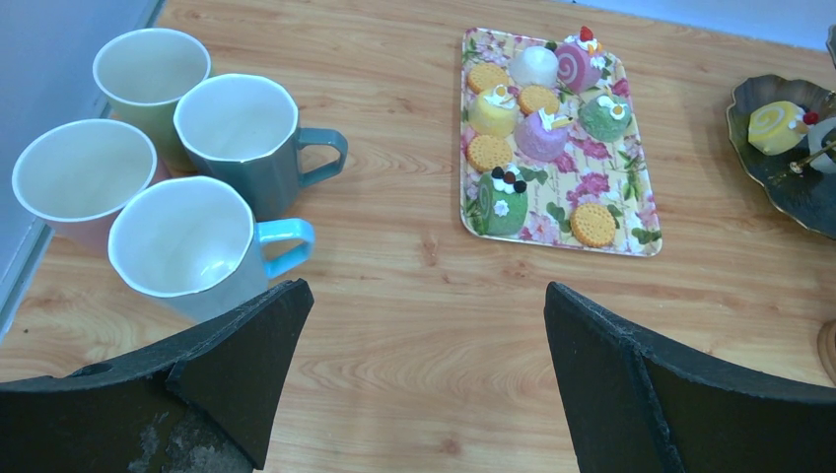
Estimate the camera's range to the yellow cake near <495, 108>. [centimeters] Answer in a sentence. Looking through the camera, the yellow cake near <495, 108> is about 45.5 centimeters away.
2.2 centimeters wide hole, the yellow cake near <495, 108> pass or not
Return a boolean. false
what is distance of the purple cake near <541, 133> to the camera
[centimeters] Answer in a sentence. The purple cake near <541, 133> has a depth from the camera of 44.9 centimeters.
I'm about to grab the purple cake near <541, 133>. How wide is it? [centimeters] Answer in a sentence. The real width of the purple cake near <541, 133> is roughly 5.4 centimeters.
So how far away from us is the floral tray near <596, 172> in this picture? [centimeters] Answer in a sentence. The distance from the camera to the floral tray near <596, 172> is 47.6 centimeters.
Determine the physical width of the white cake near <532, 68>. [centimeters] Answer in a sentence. Measured across, the white cake near <532, 68> comes to 5.6 centimeters.
